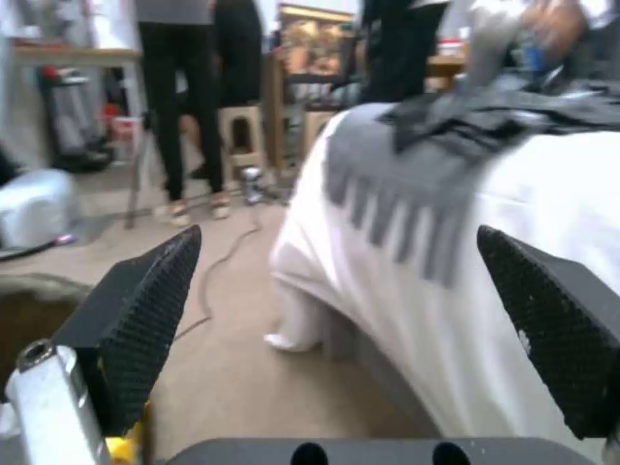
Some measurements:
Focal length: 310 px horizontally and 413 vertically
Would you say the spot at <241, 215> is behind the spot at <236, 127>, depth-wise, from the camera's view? no
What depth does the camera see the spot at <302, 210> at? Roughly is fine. 32 inches
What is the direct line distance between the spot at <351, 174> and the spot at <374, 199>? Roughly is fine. 4 inches
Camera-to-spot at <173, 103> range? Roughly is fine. 69 inches
